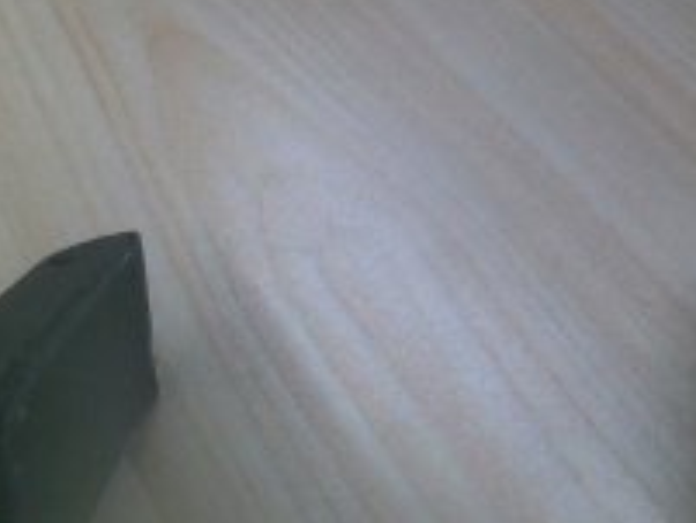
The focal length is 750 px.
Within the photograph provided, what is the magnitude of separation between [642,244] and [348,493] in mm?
56

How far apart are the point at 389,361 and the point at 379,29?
6.1cm

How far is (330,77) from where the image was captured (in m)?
0.127

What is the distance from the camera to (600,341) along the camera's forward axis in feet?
0.340

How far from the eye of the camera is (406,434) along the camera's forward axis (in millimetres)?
100

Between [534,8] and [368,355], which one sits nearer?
[368,355]

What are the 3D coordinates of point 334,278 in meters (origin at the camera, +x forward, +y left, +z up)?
(0.111, 0.002, -0.002)

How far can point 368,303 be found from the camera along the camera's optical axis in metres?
0.109

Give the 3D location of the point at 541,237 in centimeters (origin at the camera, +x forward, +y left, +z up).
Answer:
(11.1, -2.9, 0.4)

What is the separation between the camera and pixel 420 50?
0.128 m

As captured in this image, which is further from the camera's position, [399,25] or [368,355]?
[399,25]

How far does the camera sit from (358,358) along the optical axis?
10.5cm

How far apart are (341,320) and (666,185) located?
0.179 feet

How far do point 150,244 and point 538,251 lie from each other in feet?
0.191

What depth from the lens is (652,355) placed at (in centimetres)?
10.2

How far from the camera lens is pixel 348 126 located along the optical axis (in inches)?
4.81

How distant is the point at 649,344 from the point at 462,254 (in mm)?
29

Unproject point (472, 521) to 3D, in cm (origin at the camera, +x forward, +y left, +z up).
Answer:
(9.5, -1.6, -3.2)

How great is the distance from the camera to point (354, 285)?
110 mm

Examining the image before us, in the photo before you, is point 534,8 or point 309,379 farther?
point 534,8

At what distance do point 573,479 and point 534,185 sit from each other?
0.044 m
